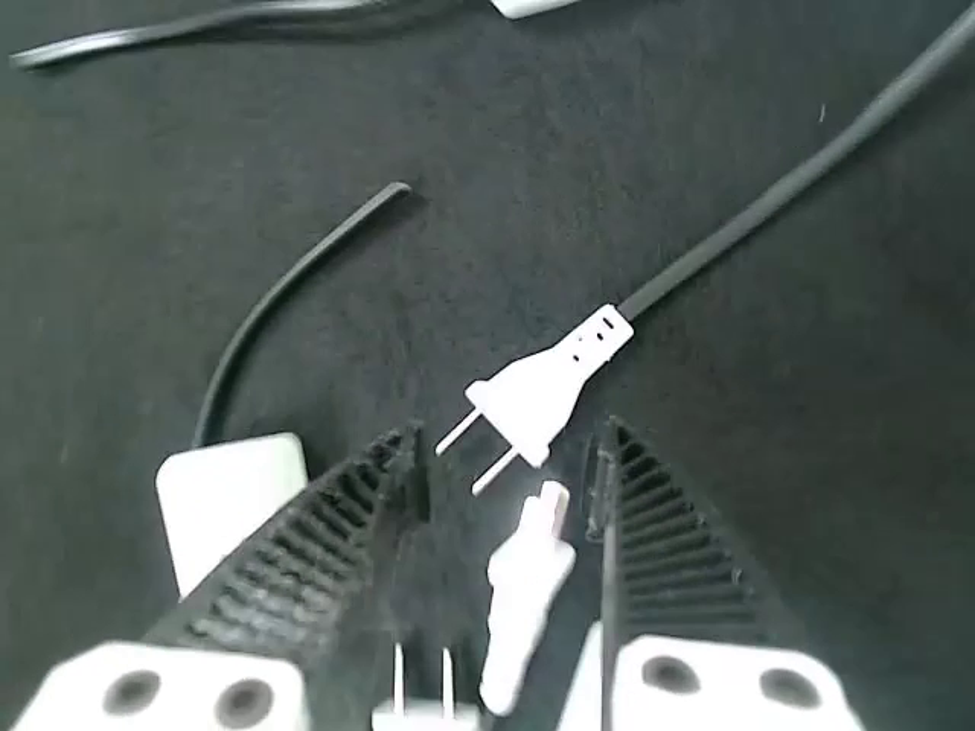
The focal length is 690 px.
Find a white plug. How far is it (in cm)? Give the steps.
Pixel: (533, 562)
Opposite edges: (491, 584), (549, 608)
Apparent size = sqrt((549 - 491)^2 + (608 - 584)^2) = 63 px
Actual size: about 1.4 cm
Depth = focal length * actual size / apparent size = 690 * 1.4 / 63 = 15.3 cm
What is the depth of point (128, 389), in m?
0.198
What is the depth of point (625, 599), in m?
0.089
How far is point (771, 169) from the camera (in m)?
0.160
